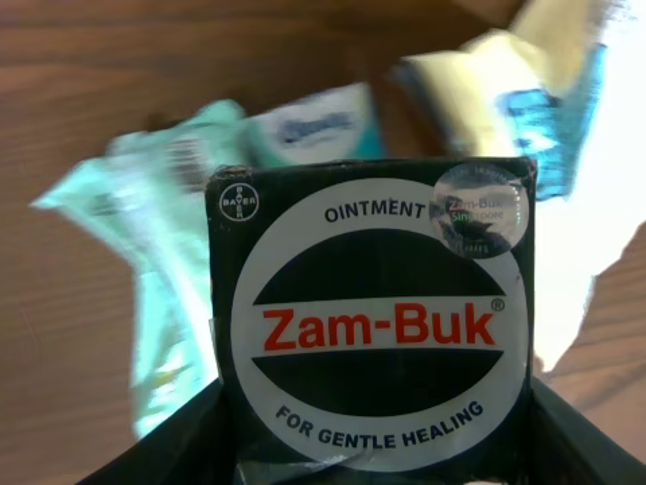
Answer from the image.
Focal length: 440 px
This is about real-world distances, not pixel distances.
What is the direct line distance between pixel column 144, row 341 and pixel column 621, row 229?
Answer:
My estimate is 185 mm.
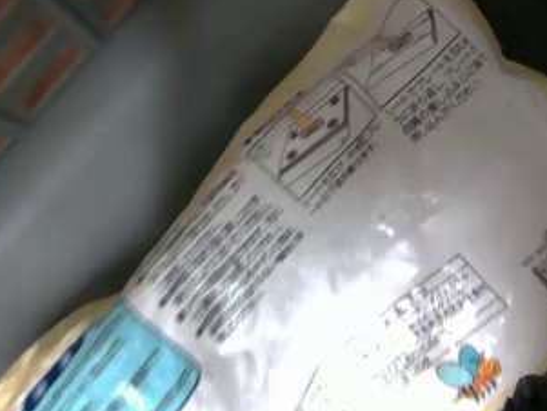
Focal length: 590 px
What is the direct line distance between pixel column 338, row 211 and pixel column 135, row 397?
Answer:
My estimate is 70 mm.
